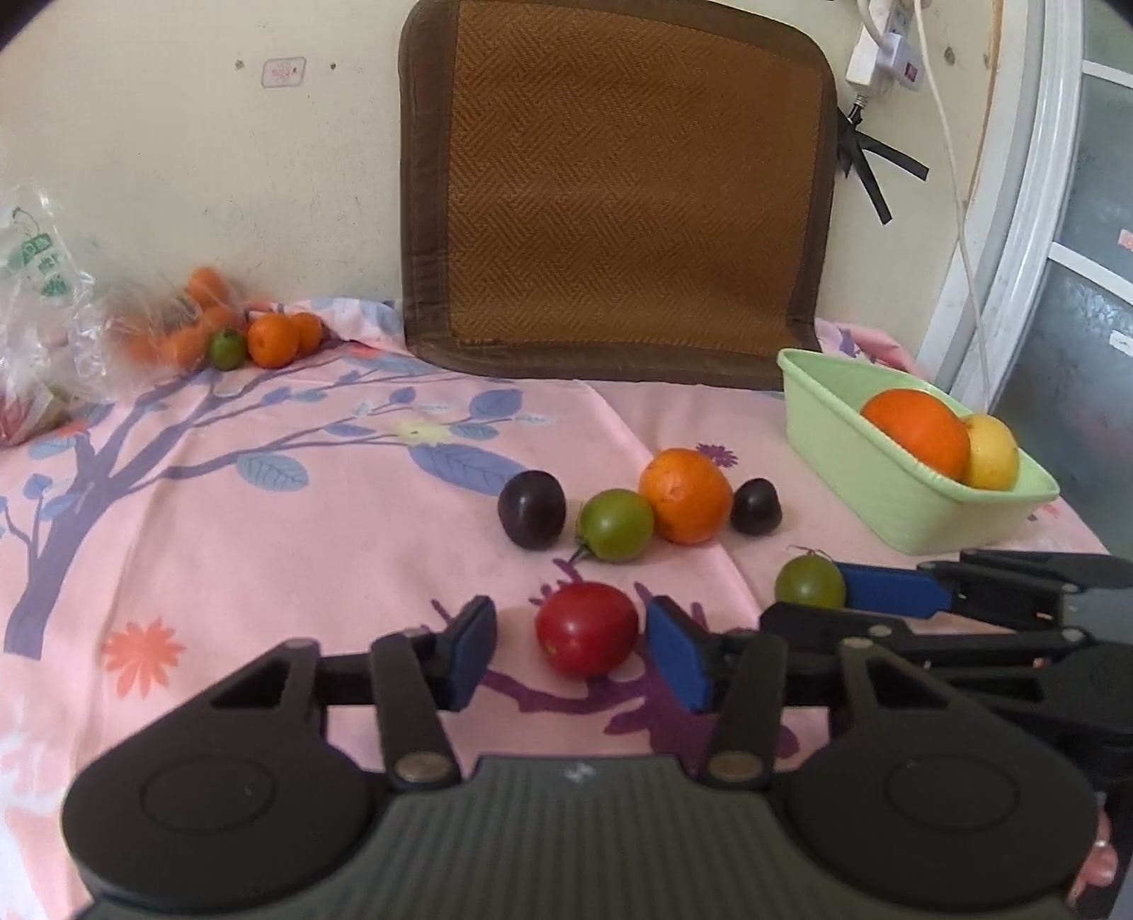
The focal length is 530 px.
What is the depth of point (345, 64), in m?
0.264
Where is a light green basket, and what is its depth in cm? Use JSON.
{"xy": [922, 512], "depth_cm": 21.8}
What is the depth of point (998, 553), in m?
0.162
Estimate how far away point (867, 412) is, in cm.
27.5
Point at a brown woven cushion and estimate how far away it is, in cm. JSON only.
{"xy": [619, 174], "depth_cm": 36.4}
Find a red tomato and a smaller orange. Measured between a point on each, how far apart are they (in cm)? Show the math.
Red tomato: at (588, 624), depth ≈ 14.7 cm
Smaller orange: at (273, 337), depth ≈ 29.9 cm
Difference across the image ≈ 24.8 cm
Depth difference = 29.9 - 14.7 = 15.2 cm
Distance = √(difference across the image² + depth difference²) = √(24.8² + 15.2²) = 29.1 cm
